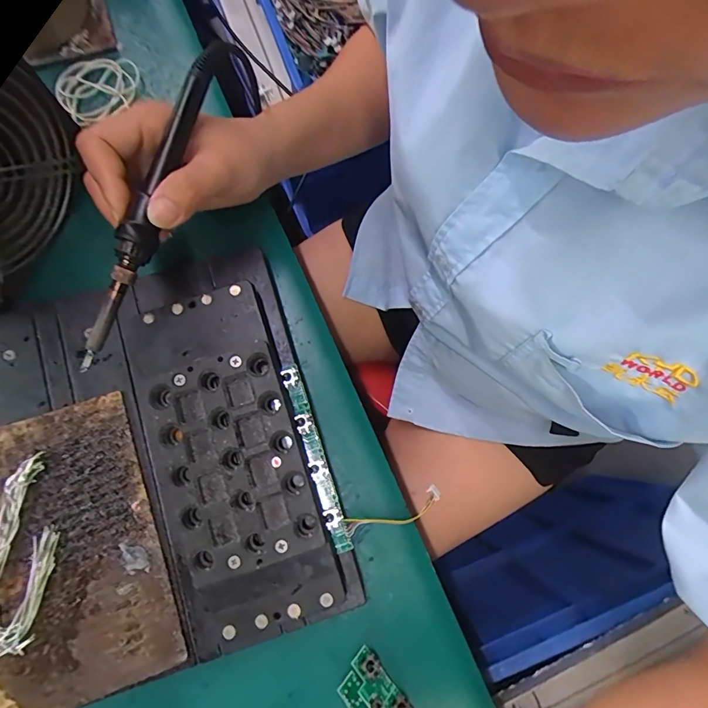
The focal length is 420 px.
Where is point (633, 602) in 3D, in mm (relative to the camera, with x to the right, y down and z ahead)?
(306, 272, 462)

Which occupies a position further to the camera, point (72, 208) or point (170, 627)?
point (72, 208)

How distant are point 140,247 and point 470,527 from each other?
0.42 m

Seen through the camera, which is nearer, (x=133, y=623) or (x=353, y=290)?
(x=133, y=623)

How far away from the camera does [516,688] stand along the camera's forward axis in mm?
431

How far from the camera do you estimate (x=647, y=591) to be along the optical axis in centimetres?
46.7

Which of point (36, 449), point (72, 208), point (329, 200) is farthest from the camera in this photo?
point (329, 200)

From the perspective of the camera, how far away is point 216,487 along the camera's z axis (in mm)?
255

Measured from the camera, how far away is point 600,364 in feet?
0.73

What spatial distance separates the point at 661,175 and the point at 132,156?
25.3cm

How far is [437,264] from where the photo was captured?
298mm

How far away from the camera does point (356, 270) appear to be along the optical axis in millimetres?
459

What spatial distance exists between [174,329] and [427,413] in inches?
11.30

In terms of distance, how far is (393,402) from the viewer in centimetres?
47.6

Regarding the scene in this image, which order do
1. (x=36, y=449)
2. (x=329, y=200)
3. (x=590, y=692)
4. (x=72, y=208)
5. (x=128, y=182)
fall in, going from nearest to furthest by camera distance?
(x=128, y=182) → (x=36, y=449) → (x=72, y=208) → (x=590, y=692) → (x=329, y=200)

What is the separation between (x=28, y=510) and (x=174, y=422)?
3.79 inches

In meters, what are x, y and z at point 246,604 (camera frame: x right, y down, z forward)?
(-0.062, 0.144, 0.243)

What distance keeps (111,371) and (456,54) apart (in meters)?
0.27

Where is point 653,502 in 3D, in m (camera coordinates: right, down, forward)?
(0.496, 0.246, 0.700)

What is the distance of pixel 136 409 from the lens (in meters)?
0.27

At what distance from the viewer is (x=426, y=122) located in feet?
0.81

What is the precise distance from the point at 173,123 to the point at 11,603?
28.4 cm

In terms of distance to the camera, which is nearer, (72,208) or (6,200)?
(6,200)
